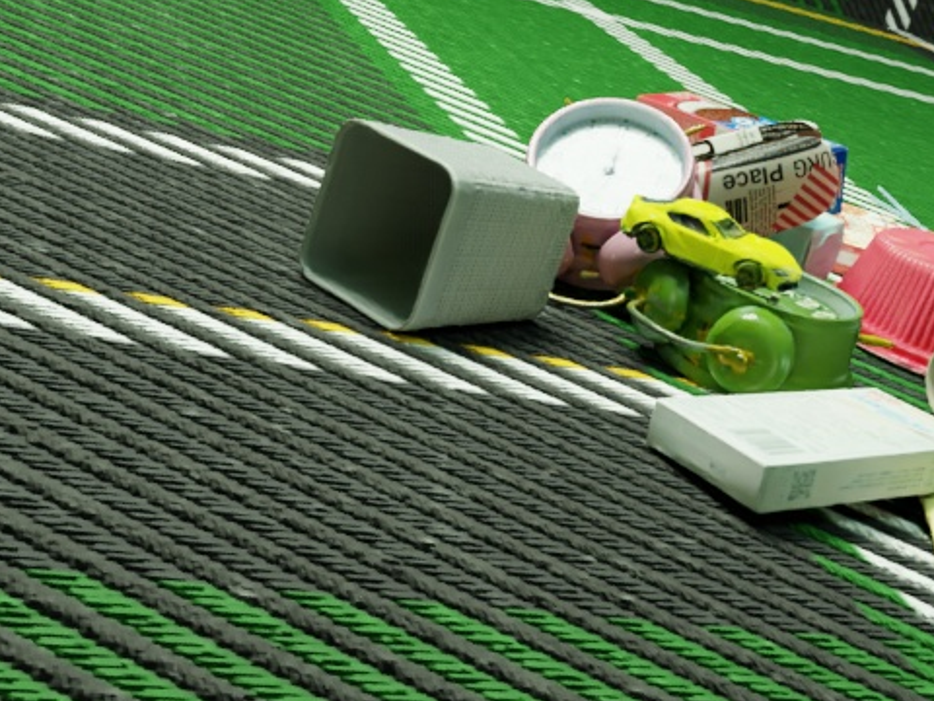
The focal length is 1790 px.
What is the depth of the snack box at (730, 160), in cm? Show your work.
Endpoints: (638, 99), (846, 157)
Actual size ≈ 17.3 cm
Apparent size = √((846 - 638)² + (157 - 99)²) = 216 px
Depth = focal length × actual size / apparent size = 1790 × 17.3 / 216 = 143.4 cm
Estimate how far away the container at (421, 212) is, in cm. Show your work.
Endpoints: (313, 203), (556, 274)
Actual size ≈ 13.5 cm
Apparent size = √((556 - 313)² + (274 - 203)²) = 253 px
Depth = focal length × actual size / apparent size = 1790 × 13.5 / 253 = 95.5 cm
